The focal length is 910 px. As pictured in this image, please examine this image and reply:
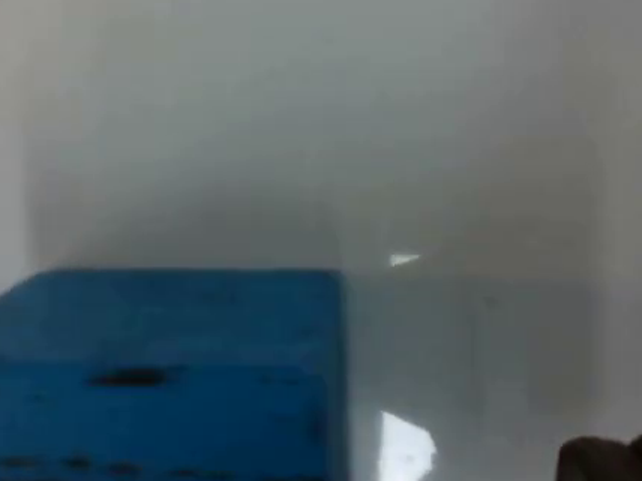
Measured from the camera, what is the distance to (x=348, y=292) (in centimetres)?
14.8

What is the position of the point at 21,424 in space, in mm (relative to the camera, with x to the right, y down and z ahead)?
(-34, 21, 104)

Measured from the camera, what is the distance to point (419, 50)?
0.141 m

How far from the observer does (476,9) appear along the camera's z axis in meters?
0.139

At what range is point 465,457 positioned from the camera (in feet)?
0.490

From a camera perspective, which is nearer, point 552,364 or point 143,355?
point 143,355

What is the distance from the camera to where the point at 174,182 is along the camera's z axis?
14.8 centimetres

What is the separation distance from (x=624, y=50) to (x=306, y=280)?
5.8 centimetres

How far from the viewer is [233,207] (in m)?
0.148

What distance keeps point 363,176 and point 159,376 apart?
56 millimetres

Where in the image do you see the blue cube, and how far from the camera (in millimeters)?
(117, 427), 102 millimeters

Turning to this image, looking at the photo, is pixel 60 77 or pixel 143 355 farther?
pixel 60 77

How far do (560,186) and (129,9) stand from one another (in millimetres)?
72

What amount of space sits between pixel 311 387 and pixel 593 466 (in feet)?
0.118

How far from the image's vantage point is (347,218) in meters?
0.146

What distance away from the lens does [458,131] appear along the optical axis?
142mm

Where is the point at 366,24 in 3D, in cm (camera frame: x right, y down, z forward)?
(0.7, -3.3, 14.1)
